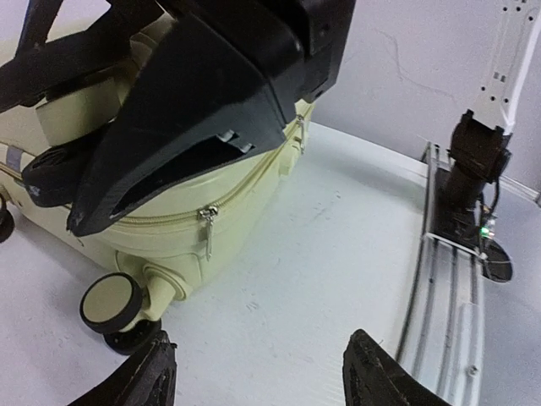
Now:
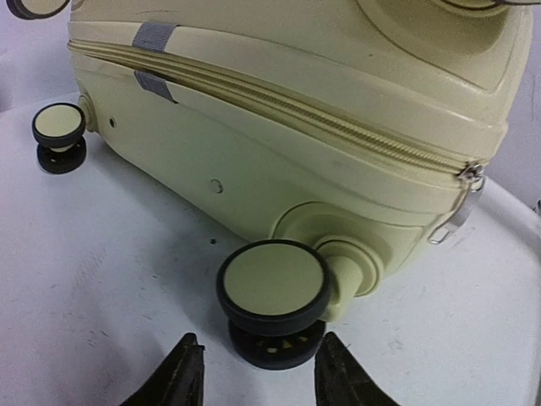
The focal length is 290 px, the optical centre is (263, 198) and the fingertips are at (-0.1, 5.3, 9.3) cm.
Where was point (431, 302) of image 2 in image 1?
[285, 268]
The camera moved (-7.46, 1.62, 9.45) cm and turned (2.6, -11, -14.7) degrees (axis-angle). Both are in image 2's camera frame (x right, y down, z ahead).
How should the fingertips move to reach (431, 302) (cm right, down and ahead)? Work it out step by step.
Same point in image 1: (285, 268)
Lens distortion: too large to triangulate
Depth ≈ 19.1 cm
Right of the camera ≈ 13.2 cm
Down from the camera ≈ 8.1 cm
Offset = (right, down, depth) − fingertips = (13.2, 8.1, 19.1) − (-0.1, 5.3, 9.3) = (13.3, 2.8, 9.8) cm
Between the fingers? no
